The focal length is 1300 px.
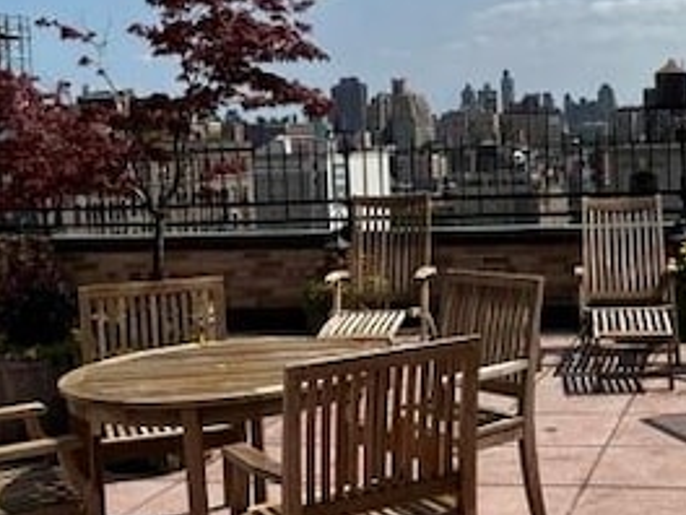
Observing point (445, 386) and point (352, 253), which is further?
point (352, 253)

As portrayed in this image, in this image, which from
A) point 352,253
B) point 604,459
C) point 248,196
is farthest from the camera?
point 248,196

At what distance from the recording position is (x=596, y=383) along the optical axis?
24.0 ft

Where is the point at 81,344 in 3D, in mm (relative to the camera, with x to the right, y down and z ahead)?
(-986, 329, 5224)

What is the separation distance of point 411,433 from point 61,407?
283cm

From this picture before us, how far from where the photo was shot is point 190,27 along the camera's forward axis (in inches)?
282

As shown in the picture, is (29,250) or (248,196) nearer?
(29,250)

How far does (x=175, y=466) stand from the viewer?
595 centimetres

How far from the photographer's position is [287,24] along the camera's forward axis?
23.9ft

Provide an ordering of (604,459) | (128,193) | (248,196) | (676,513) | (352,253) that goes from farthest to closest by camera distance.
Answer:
(248,196) → (352,253) → (128,193) → (604,459) → (676,513)

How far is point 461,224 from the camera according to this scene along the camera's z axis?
10006mm

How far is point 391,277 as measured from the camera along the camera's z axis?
8516 mm

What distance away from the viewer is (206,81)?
731 cm

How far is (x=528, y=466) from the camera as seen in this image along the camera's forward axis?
4578mm

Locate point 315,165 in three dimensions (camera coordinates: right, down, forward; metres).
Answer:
(-0.21, -0.73, 10.39)

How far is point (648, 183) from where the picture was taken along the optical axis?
1177cm

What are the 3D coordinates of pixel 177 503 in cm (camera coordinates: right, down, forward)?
(-64, 98, 541)

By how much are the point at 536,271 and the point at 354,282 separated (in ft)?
5.52

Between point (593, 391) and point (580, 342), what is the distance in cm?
146

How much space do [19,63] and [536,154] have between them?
12.7 ft

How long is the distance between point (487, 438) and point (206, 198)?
5.04m

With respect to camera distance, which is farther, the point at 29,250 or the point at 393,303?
the point at 393,303

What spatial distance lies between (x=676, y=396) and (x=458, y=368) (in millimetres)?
3766
